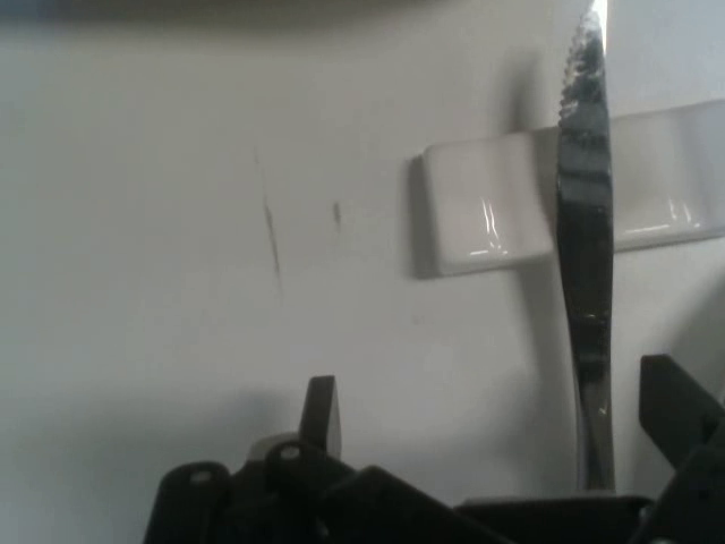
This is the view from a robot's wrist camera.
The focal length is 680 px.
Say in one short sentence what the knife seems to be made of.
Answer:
It seems to be made of shiny metal.
how far away is the knife at column 586, row 261 from the camera in this shot
(Unit: mm)
Answer:
218 millimetres
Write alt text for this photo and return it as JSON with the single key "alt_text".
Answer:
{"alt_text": "A knife resting across a shiny white block on a pale surface, with black gripper fingers at the bottom of the frame"}
What is the true 3D distance from the knife at column 586, row 261 to the point at column 692, row 31 (mm)?
Answer:
93 millimetres
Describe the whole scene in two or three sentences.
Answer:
A table knife lies across a glossy white rectangular piece on a pale, scuffed surface. Dark gripper fingers reach in from the bottom of the view, on either side of the knife's lower end. A blurry dark shape or shadow shows along the top edge.
How far is the point at column 692, row 31 from me, looking through this camera (mm)?
Answer:
239 millimetres
what is distance of the point at column 170, row 164 to the camera
(Unit: mm)
Answer:
243 millimetres
